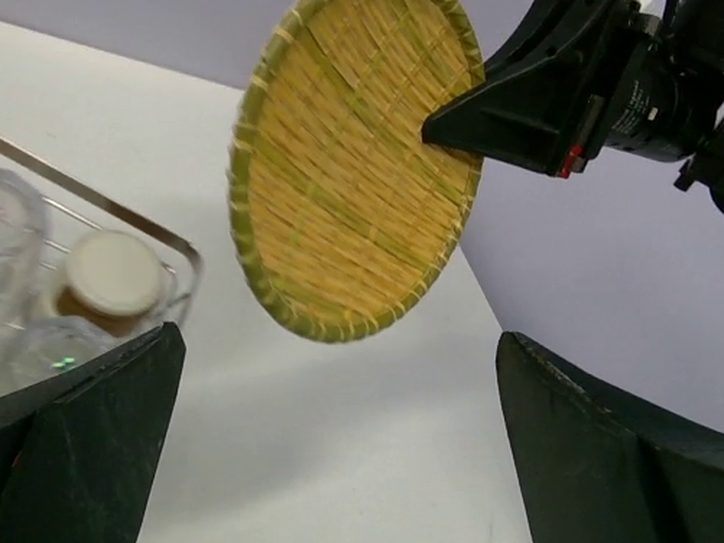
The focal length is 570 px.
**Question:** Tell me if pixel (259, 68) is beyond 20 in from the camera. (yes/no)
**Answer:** No.

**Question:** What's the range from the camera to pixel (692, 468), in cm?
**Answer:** 6.3 cm.

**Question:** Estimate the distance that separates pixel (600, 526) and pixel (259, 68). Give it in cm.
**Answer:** 18.1 cm.

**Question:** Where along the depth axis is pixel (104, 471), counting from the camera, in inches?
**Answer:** 4.1 in.

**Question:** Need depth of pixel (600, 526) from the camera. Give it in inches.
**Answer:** 3.4 in.

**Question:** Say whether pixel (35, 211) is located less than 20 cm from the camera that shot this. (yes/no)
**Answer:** No.

